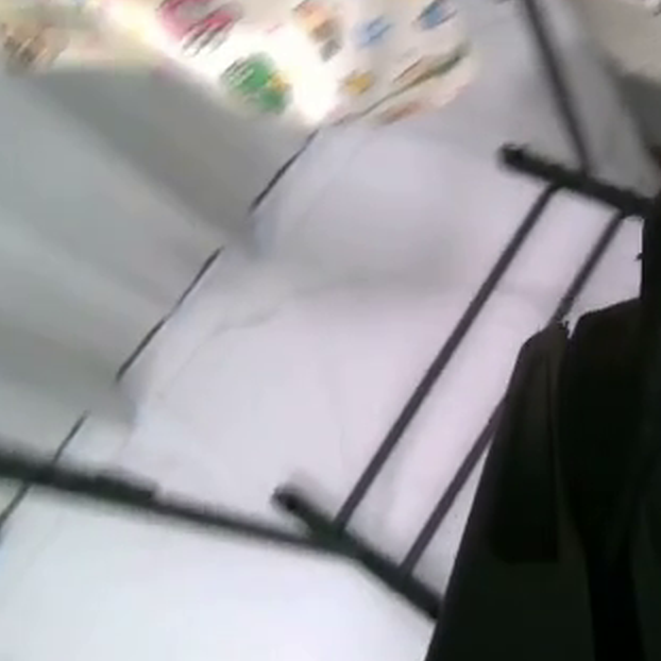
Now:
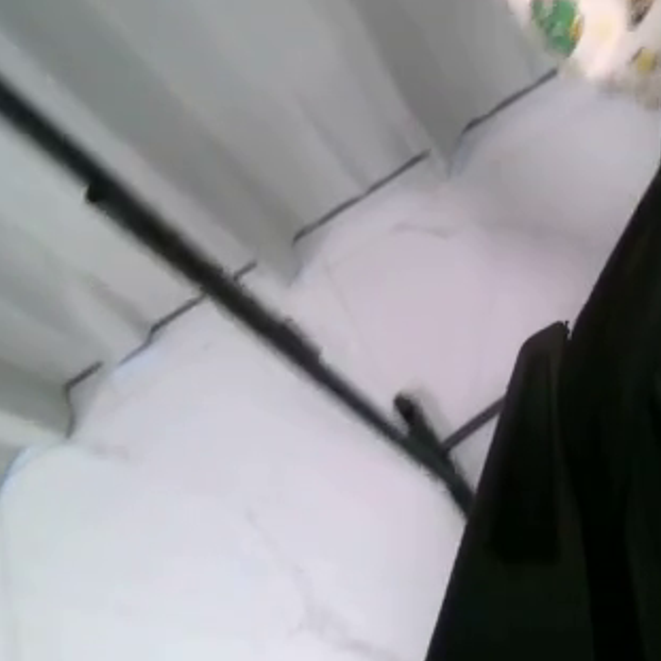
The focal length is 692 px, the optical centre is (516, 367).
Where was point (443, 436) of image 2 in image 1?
[332, 515]
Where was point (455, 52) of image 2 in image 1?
[208, 141]
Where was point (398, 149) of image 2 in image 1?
[192, 255]
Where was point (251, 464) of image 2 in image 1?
[153, 623]
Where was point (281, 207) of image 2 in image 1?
[92, 352]
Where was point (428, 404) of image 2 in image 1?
[310, 487]
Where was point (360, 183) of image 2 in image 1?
[163, 302]
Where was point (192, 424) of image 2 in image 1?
[74, 608]
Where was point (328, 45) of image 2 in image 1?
[70, 179]
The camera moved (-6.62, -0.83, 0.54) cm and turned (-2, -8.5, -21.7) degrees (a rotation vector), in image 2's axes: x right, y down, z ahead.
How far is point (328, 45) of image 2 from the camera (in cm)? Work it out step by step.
Match in image 1: (70, 179)
Lens distortion: too large to triangulate
Estimated depth ≈ 120.8 cm
